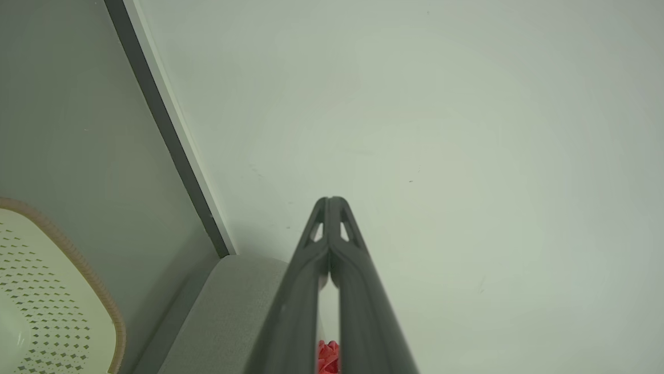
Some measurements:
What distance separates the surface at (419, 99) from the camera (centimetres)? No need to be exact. 57
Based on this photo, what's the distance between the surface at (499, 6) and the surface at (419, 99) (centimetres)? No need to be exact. 20
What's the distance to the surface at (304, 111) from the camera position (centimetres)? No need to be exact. 59
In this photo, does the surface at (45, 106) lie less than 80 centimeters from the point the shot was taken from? yes
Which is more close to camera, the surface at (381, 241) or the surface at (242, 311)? surface at (242, 311)
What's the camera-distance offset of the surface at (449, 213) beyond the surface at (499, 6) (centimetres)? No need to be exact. 17
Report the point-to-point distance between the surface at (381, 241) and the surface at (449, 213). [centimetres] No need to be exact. 18
